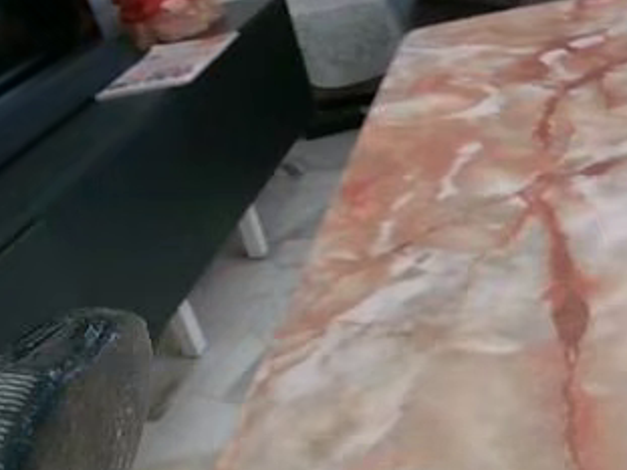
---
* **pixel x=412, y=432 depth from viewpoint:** 32.7 cm
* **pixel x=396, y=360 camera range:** 37.1 cm
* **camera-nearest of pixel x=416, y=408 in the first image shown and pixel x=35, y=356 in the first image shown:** Pixel x=35, y=356 in the first image shown
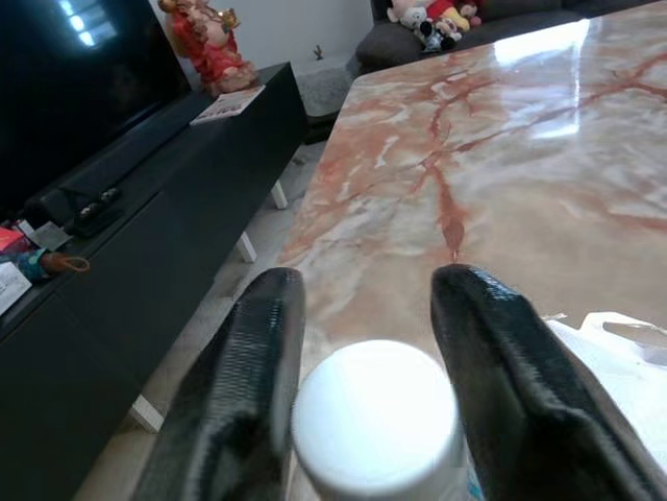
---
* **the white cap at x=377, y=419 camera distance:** 6.9 cm
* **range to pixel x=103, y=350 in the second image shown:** 88.4 cm
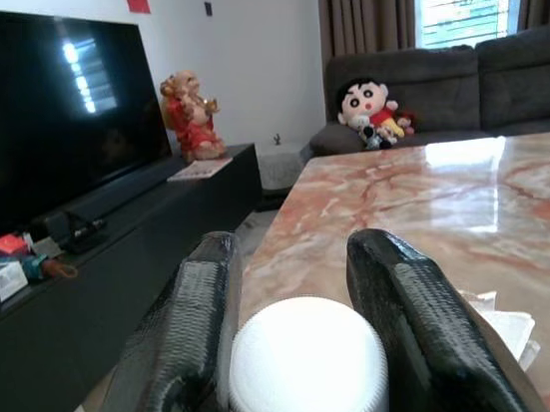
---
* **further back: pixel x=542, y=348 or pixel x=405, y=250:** Pixel x=542, y=348
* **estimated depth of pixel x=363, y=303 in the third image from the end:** 41.9 cm
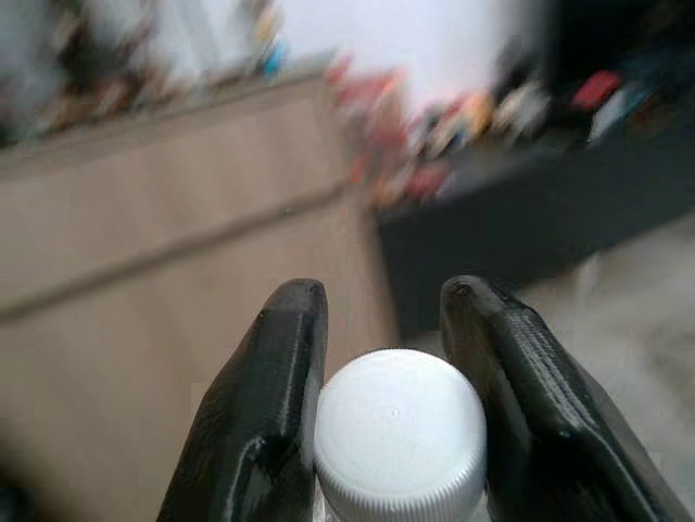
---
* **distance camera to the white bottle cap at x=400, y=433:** 6.6 cm
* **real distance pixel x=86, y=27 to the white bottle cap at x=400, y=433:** 100.8 cm
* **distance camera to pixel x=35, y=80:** 91.6 cm
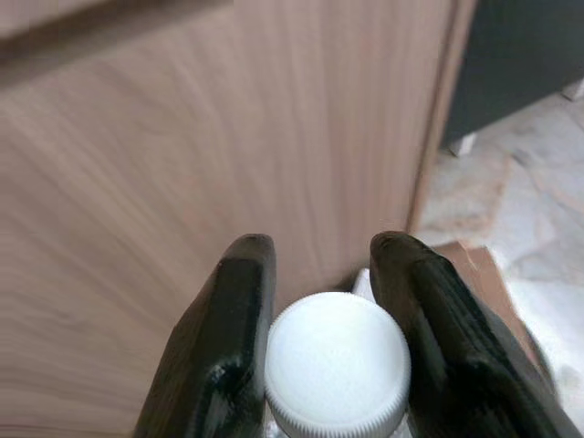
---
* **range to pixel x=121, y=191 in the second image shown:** 107.5 cm
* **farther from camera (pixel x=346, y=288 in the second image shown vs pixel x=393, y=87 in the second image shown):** Pixel x=393, y=87 in the second image shown
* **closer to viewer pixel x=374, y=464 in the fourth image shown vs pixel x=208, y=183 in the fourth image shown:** Pixel x=374, y=464 in the fourth image shown
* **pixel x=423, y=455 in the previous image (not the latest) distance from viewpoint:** 6.4 cm
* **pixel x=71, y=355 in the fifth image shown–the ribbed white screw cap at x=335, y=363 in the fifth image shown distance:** 40.4 cm
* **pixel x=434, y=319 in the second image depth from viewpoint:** 10.2 cm
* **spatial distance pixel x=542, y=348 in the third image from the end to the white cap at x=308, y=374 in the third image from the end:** 31.4 cm
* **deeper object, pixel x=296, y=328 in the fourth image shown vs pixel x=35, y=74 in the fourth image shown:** Pixel x=35, y=74 in the fourth image shown
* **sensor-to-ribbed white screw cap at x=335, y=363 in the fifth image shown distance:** 6.6 cm
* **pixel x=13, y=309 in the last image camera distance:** 29.2 cm
